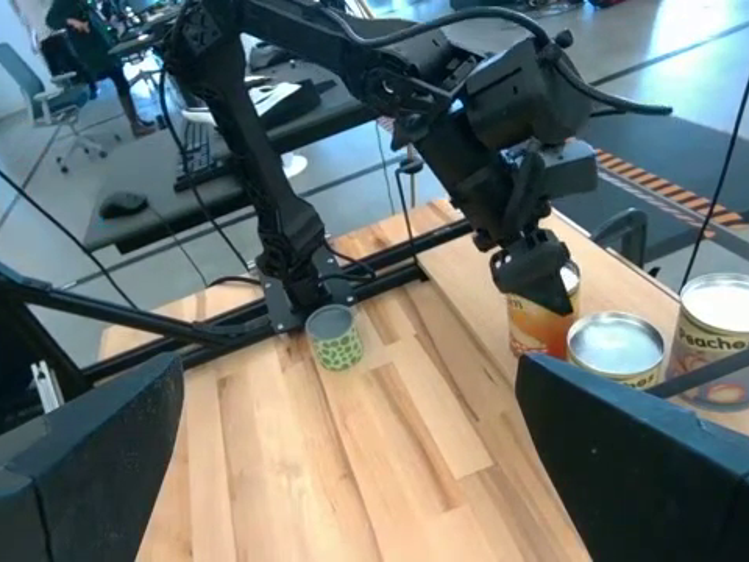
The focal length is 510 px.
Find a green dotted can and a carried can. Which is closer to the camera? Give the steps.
Green dotted can: at (333, 334), depth ≈ 63.2 cm
Carried can: at (537, 327), depth ≈ 47.9 cm
Compare the depths: 47.9 < 63.2
Answer: carried can
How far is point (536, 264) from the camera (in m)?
0.41
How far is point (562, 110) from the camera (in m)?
0.36
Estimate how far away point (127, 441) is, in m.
0.08
